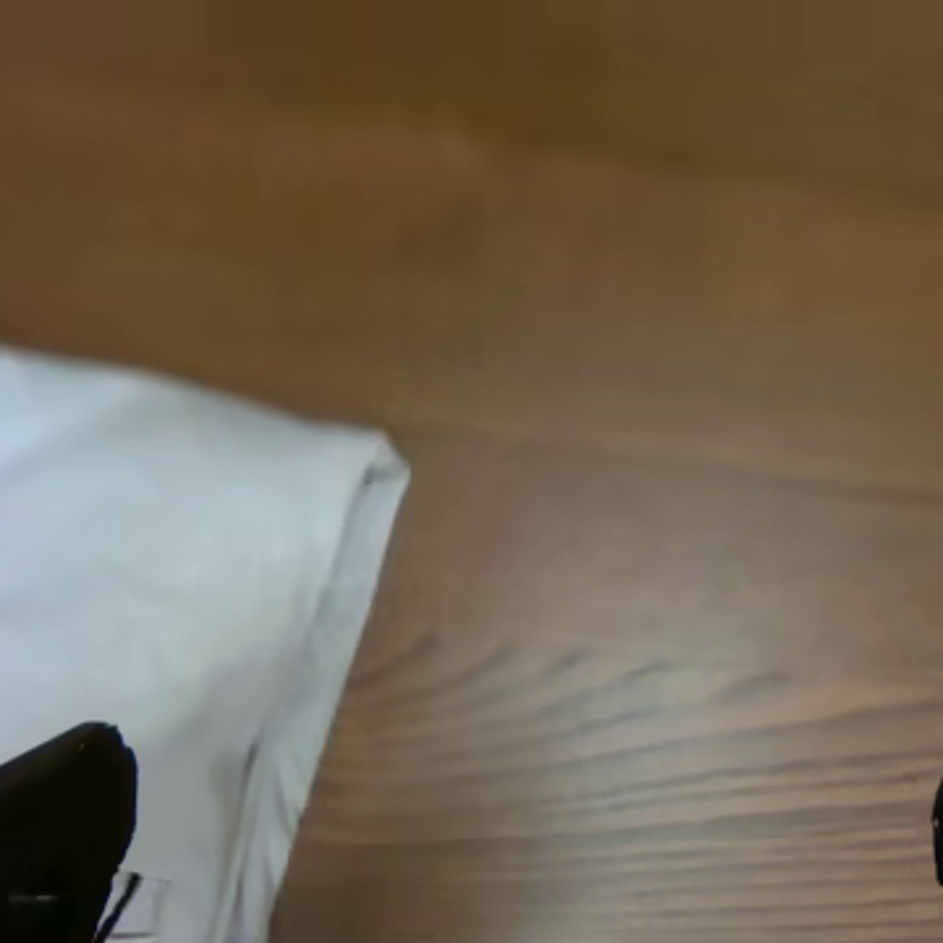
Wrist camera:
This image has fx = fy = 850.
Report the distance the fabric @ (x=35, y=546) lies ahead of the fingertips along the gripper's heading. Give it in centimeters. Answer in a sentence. Only counting the approach direction, the fabric @ (x=35, y=546) is forward of the fingertip plane by 18.4cm.
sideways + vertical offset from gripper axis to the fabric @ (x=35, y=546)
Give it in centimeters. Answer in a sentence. To line the gripper up with the fabric @ (x=35, y=546) in its own frame, it should move 17.8cm to the left and 8.1cm down.
